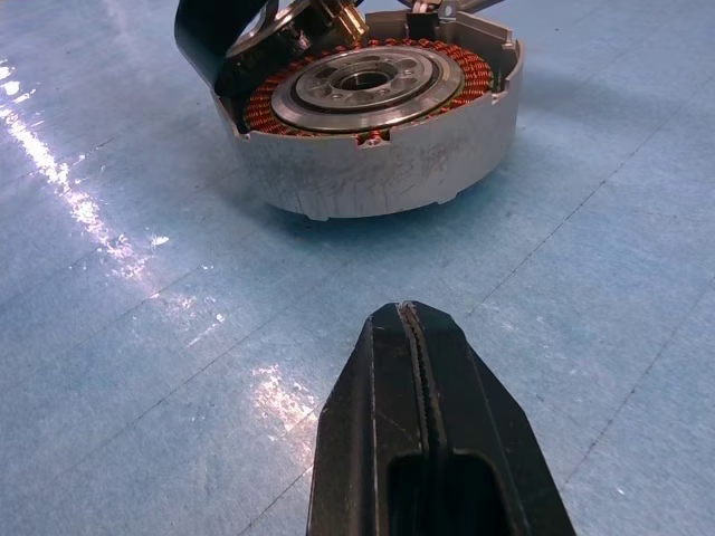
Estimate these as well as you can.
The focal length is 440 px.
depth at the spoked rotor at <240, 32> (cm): 13.6
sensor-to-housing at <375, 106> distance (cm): 12.6
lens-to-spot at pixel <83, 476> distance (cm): 9.9
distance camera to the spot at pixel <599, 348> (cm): 10.4
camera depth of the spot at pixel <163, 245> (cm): 14.7
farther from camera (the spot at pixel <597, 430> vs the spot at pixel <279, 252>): spot at pixel <279, 252>
